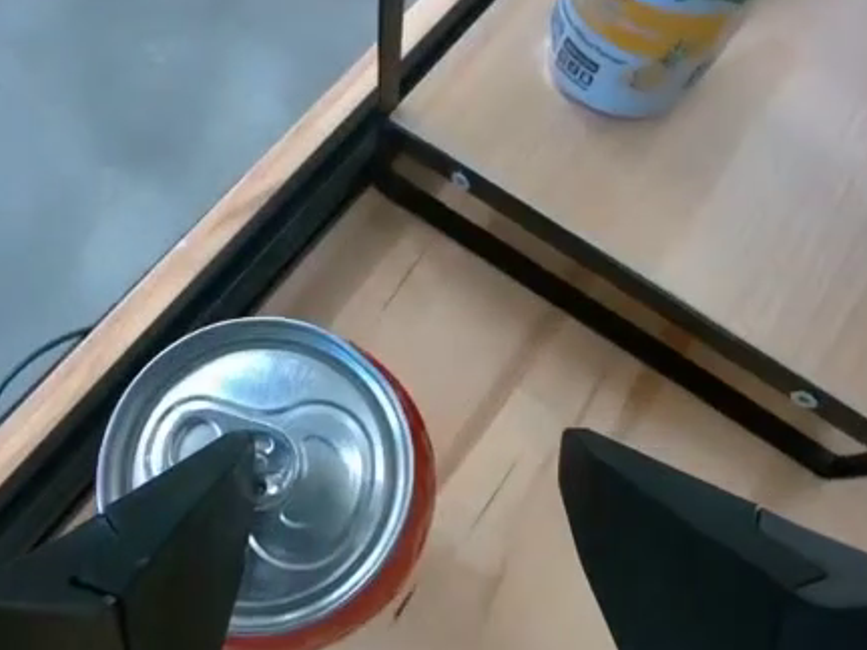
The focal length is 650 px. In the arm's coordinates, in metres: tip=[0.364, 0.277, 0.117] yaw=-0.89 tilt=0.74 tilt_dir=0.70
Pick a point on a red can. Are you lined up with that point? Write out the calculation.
Red can: pixel (279, 496)
Where the gripper would land, going straight down: (397, 524)
Gap right in the picture ≈ -0.022 m
Gap up in the picture ≈ -0.005 m, after correcting for the viewing angle (in raw pixels, the point is above the landing spot)
Picture right, in the arm's axes = (cos(yaw), sin(yaw)) = (cos(-0.89), sin(-0.89)) = (0.629, -0.777)
Picture up, in the arm's axes = (-sin(yaw), cos(yaw)) = (0.777, 0.629)
Move = gap right × picture right + gap up × picture up = -0.022 × (0.629, -0.777) + (-0.005) × (0.777, 0.629) = (-0.018, 0.014) m
New position = tip + move = (0.364, 0.277) + (-0.018, 0.014) = (0.346, 0.291) m
Length of the move = √((-0.018)² + 0.014²) = 0.023 m
Lined up (within 0.02 m)? 0.023 ≥ 0.02, so no
